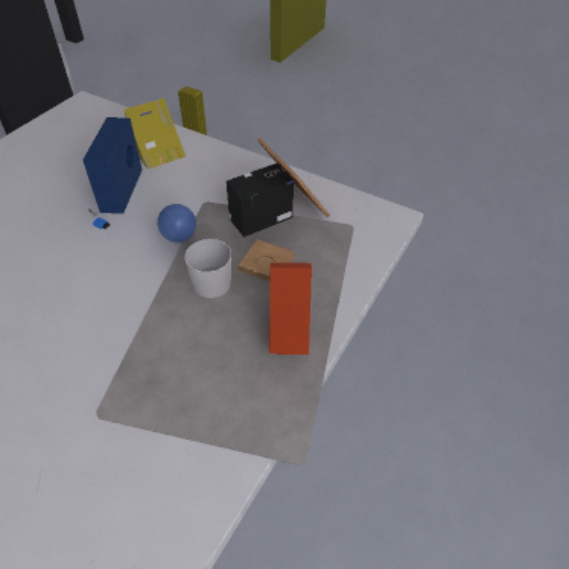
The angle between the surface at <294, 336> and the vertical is 31°.
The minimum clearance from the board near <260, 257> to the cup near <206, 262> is 1.9 centimeters.
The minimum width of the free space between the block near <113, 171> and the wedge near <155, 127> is 1.0 centimeters.
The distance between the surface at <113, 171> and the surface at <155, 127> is 20.1 centimeters.
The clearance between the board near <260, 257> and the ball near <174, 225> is 10.1 centimeters.
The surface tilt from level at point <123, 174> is 89°.
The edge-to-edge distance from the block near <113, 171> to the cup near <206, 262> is 21.4 centimeters.
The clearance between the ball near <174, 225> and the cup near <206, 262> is 6.1 centimeters.
